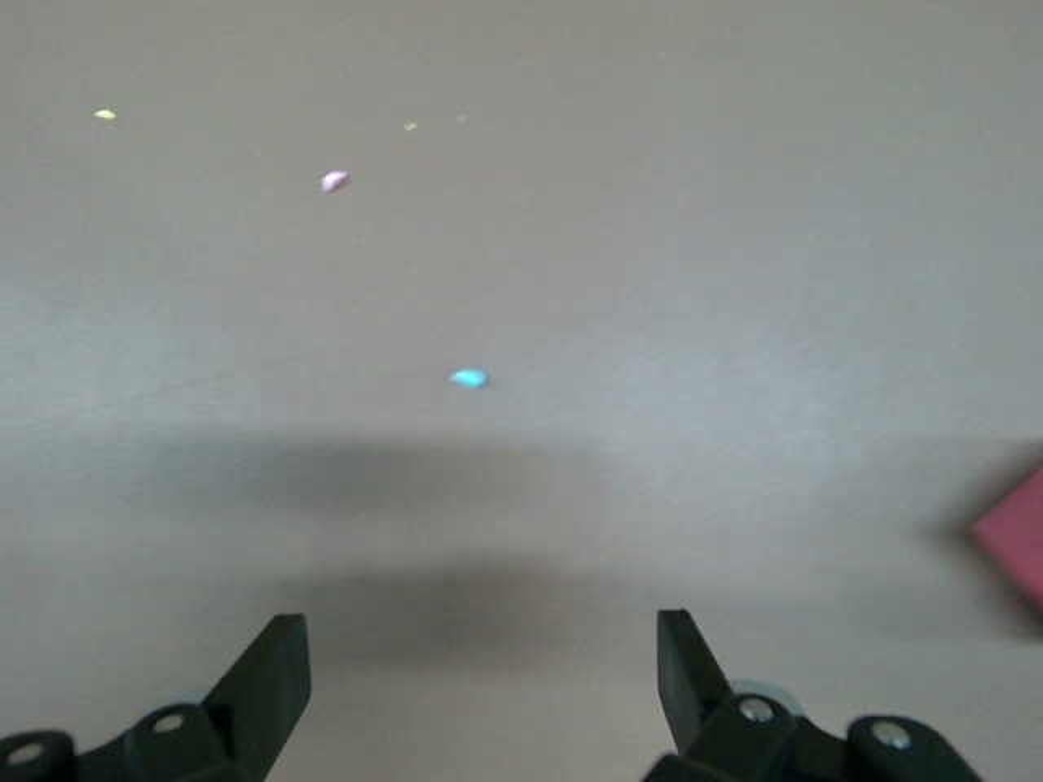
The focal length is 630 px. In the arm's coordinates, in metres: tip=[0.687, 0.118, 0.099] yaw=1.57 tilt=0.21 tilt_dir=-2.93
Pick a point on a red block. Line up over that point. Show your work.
Red block: at (1007, 530)
Where the gripper would land: (508, 557)
Error right in the image ~ 0.197 m
Error up in the image ~ 0.011 m
Image right, in the arm's axes = (cos(yaw), sin(yaw)) = (cos(1.57), sin(1.57)) = (0.001, 1.000)
Image up, in the arm's axes = (-sin(yaw), cos(yaw)) = (-1.000, 0.001)
Move = error right * image right + error up * image up = 0.197 * (0.001, 1.000) + 0.011 * (-1.000, 0.001) = (-0.011, 0.197) m
Goal = tip + move = (0.687, 0.118) + (-0.011, 0.197) = (0.676, 0.315) m
Distance to move = sqrt((-0.011)**2 + 0.197**2) = 0.197 m
Lined up before moving (within 0.02 m)? 0.197 >= 0.02, so no
